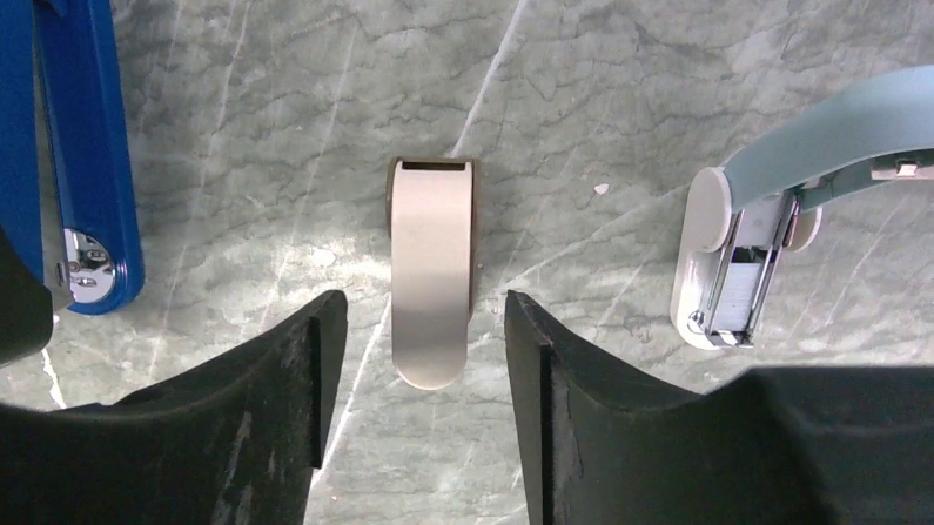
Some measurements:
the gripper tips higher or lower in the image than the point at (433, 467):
higher
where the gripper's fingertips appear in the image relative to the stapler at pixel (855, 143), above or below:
below
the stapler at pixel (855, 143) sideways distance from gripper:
right: 86 mm
